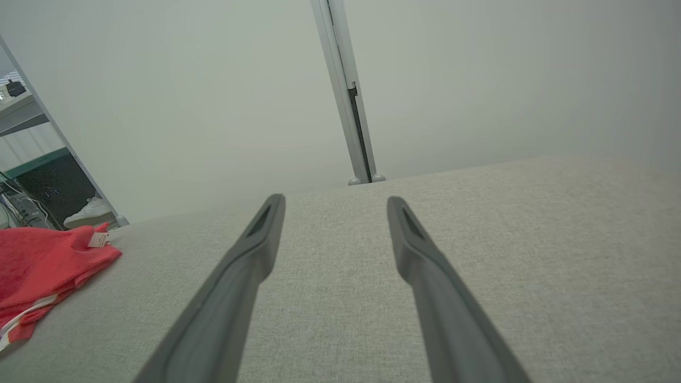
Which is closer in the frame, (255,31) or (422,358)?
(422,358)

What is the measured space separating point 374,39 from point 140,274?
60.8 centimetres

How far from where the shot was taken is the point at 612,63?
50.0 cm

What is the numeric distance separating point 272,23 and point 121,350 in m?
0.637

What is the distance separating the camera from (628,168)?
309mm

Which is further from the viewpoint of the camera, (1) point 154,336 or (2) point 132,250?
(2) point 132,250

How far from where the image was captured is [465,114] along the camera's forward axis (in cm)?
60.5

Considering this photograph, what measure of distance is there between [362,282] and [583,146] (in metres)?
0.667

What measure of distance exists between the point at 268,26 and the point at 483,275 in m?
0.645

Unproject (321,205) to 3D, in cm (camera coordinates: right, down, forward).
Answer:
(-2.9, 2.5, 41.1)

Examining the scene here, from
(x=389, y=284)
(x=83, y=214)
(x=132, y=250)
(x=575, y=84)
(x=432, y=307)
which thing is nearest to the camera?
(x=432, y=307)

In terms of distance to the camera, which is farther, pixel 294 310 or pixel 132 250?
pixel 132 250

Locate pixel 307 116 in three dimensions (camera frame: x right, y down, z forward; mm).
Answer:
(-84, -187, 676)

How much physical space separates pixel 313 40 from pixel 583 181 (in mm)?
560

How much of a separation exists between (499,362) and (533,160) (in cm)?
43.4

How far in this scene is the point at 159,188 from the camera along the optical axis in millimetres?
888

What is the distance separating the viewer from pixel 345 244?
0.302 m

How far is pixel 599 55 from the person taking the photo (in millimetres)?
499

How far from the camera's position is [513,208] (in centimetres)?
29.2

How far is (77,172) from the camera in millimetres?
1684

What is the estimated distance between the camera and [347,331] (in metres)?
0.211

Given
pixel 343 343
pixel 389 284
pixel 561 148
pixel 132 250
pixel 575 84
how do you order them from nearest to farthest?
1. pixel 343 343
2. pixel 389 284
3. pixel 132 250
4. pixel 575 84
5. pixel 561 148

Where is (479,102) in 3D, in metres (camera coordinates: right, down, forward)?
(0.318, -0.197, 0.587)
